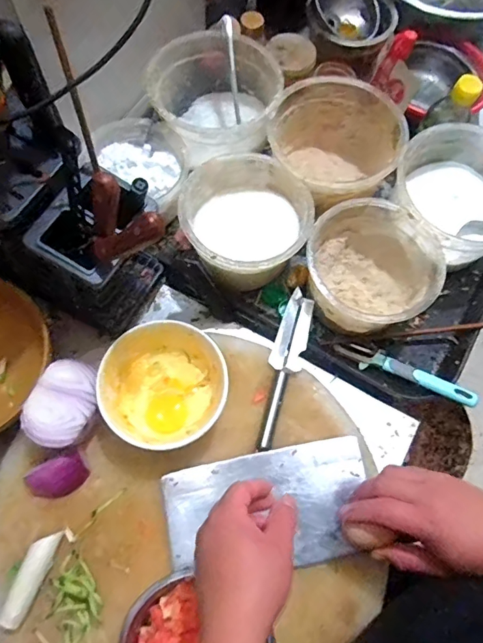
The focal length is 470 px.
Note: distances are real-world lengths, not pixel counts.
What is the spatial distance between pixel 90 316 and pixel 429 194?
50.6cm

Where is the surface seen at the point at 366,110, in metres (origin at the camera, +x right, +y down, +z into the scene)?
(0.167, -0.284, 0.628)

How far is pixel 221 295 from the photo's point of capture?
2.031ft

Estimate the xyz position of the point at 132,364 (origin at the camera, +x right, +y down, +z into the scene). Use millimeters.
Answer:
(-128, 51, 550)

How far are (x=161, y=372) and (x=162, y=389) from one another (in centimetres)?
2.3

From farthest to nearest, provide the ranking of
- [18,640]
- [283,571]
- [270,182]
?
[270,182], [18,640], [283,571]

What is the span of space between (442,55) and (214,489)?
71.8 cm

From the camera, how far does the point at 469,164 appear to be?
0.63 metres

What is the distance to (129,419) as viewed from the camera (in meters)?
0.53

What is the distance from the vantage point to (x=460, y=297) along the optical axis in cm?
62.8

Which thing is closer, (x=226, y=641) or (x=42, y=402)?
(x=226, y=641)

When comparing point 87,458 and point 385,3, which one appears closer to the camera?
point 87,458

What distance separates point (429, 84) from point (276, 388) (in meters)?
0.56

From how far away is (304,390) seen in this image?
55.6 centimetres

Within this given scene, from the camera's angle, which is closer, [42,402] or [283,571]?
[283,571]

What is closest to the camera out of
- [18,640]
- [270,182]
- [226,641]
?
[226,641]

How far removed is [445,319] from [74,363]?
0.46 m

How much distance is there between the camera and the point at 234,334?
1.971 ft

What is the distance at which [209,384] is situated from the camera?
1.795 ft

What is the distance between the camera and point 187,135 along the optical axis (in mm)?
608

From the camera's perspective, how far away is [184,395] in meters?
0.55

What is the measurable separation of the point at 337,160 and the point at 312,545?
51.4cm

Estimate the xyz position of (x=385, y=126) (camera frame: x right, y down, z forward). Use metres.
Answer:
(0.193, -0.263, 0.631)
